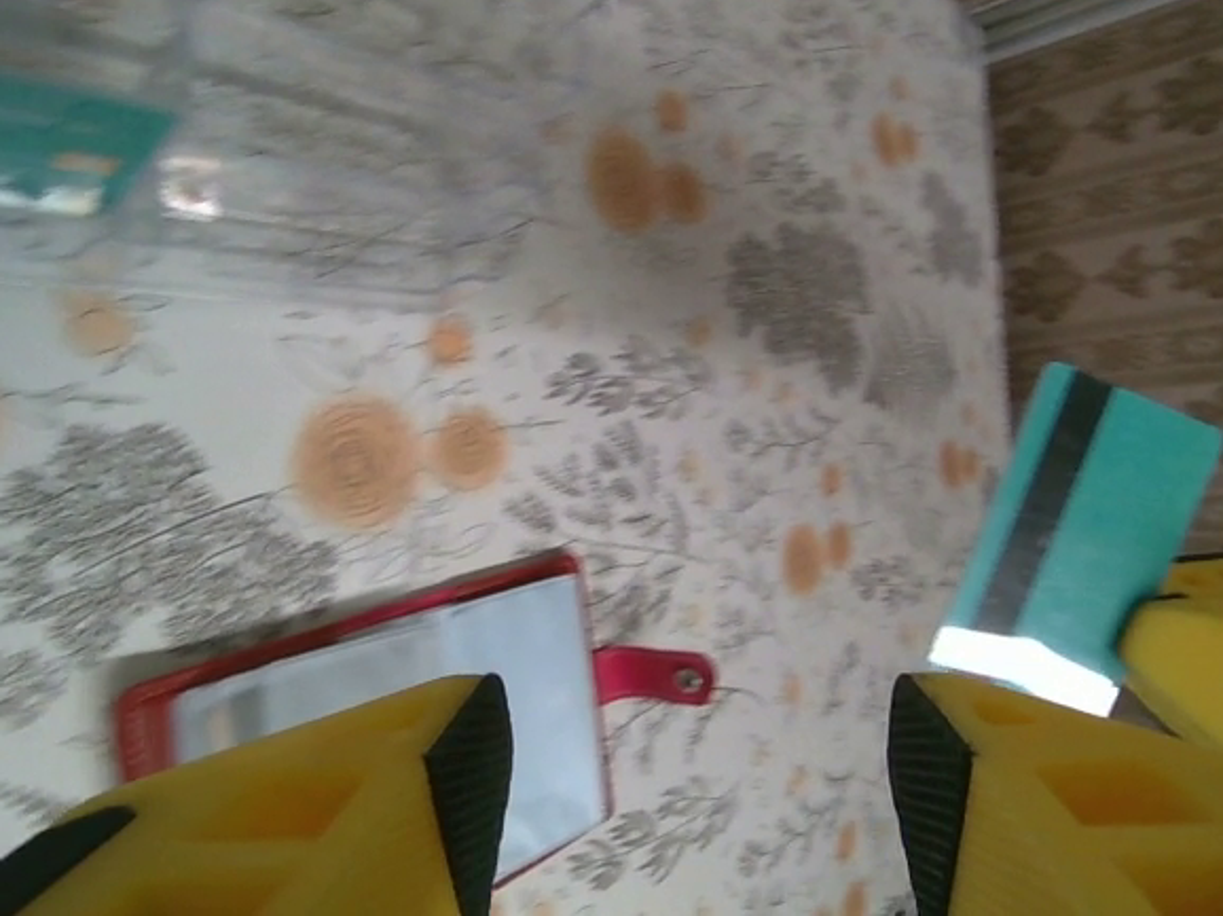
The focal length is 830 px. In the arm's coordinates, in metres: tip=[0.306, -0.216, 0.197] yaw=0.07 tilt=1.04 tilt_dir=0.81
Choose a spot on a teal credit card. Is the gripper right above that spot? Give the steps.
Teal credit card: at (77, 144)
Going straight down, the gripper lands at: (137, 627)
Error right in the picture: about -0.032 m
Error up in the picture: about 0.105 m
Picture right, in the arm's axes = (cos(yaw), sin(yaw)) = (cos(0.07), sin(0.07)) = (0.998, 0.070)
Picture up, in the arm's axes = (-sin(yaw), cos(yaw)) = (-0.070, 0.998)
Move = error right * picture right + error up * picture up = -0.032 * (0.998, 0.070) + 0.105 * (-0.070, 0.998) = (-0.039, 0.103) m
Target = tip + move = (0.306, -0.216) + (-0.039, 0.103) = (0.267, -0.113) m
Distance to move = sqrt((-0.039)^2 + 0.103^2) = 0.110 m
Lined up (within 0.02 m)? 0.110 >= 0.02, so no
